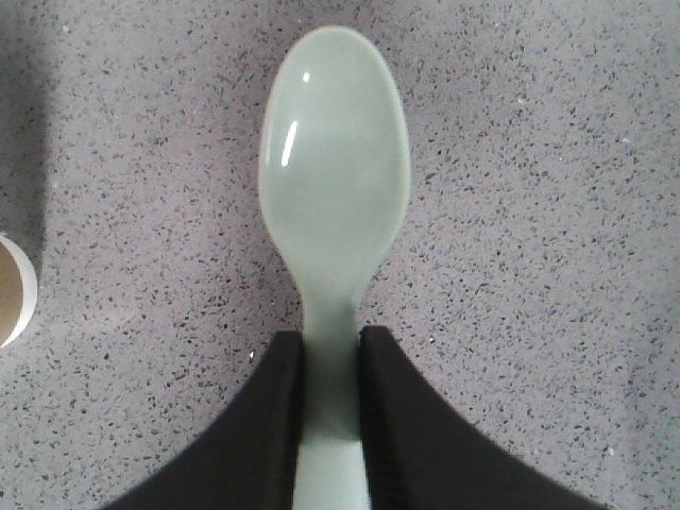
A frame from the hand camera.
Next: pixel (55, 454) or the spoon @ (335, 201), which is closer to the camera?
the spoon @ (335, 201)
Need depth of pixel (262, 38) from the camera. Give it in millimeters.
255 mm
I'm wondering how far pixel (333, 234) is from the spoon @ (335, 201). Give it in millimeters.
8 mm
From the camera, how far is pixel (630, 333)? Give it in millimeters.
252 mm
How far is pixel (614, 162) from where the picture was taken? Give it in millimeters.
256 mm
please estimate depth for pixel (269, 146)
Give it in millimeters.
133 mm
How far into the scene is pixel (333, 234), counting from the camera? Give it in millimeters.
128 mm
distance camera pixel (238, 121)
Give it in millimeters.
253 mm
